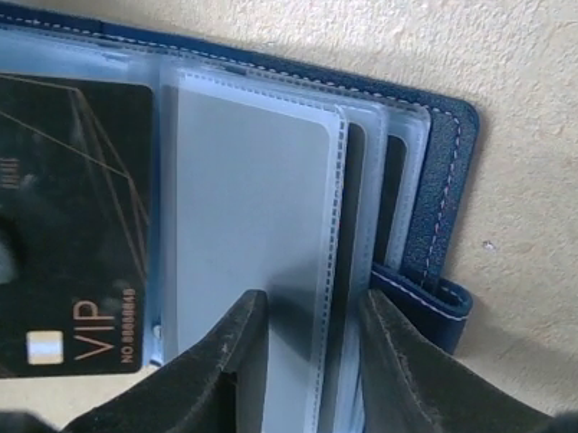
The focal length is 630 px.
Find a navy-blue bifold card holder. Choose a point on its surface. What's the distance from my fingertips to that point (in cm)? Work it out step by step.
Where the fingertips would meet: at (312, 301), depth ≈ 15.0 cm
Navy-blue bifold card holder: at (314, 156), depth ≈ 13.7 cm
Ahead = object depth − fingertip depth = 13.7 − 15.0 = -1.3 cm
Right of the fingertips ≈ 0.0 cm
Down from the fingertips ≈ -3.3 cm
Straight-line distance = √(ahead² + right² + down²) = √((-1.3)² + 0.0² + (-3.3)²) = 3.5 cm
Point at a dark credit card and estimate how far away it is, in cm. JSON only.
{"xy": [30, 141], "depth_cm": 14.8}
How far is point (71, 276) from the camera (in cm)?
16.3
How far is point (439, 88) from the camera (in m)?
0.14
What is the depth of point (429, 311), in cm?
14.7
